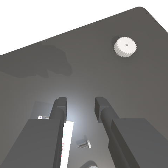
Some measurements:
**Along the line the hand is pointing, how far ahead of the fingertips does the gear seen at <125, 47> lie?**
The gear seen at <125, 47> lies ahead of the gripper tips, along the gripper axis, by 14.0 cm.

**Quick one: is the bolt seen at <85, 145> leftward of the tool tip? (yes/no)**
no

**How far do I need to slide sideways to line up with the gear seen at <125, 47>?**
Measured left/right from the fingertips, the gear seen at <125, 47> sits 11.0 cm to the right.

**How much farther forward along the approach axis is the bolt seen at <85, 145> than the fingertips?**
The bolt seen at <85, 145> lies ahead of the gripper tips, along the gripper axis, by 2.0 cm.

